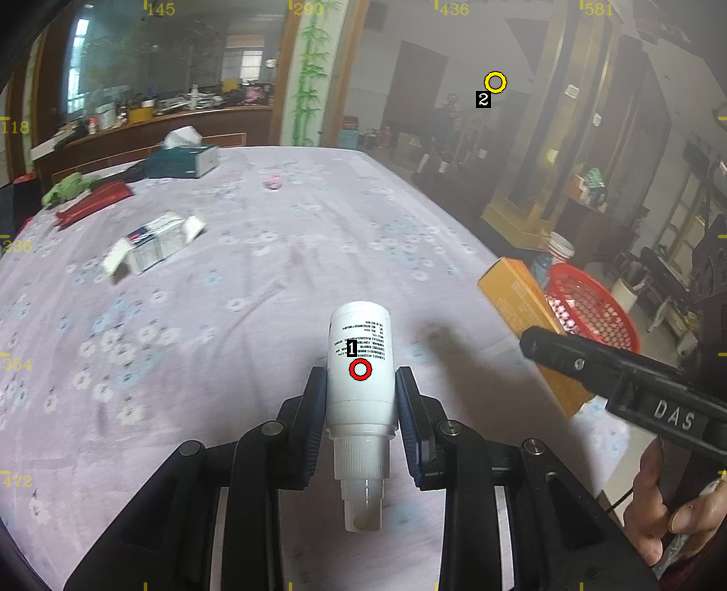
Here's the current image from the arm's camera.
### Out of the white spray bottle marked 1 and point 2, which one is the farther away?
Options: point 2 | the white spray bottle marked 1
point 2

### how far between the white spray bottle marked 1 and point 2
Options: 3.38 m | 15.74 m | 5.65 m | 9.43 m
5.65 m

